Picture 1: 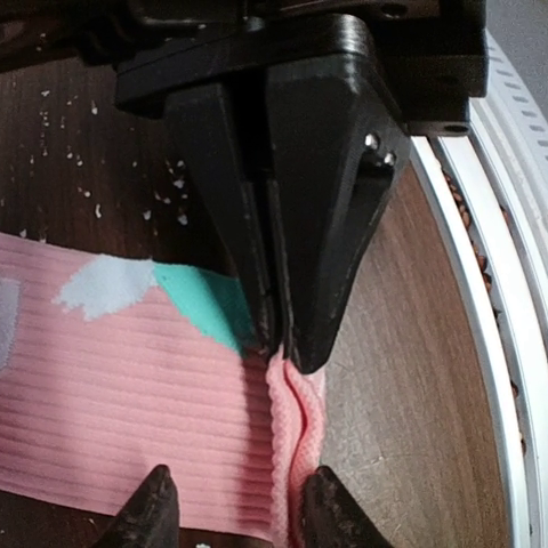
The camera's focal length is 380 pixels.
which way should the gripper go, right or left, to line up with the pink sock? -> Left.
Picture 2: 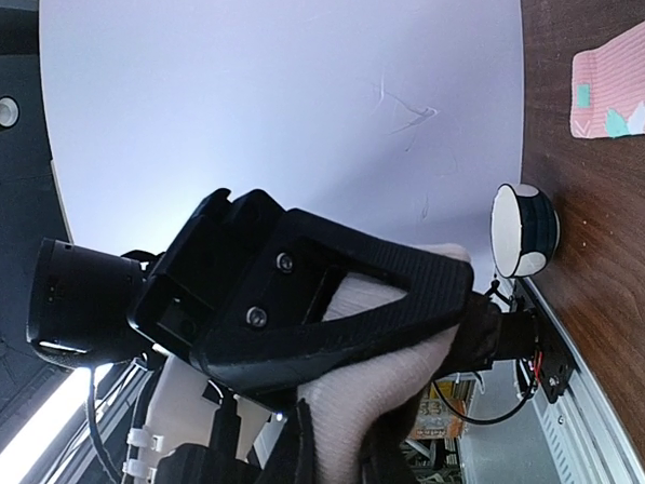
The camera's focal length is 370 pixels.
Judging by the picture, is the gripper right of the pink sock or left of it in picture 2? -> Left.
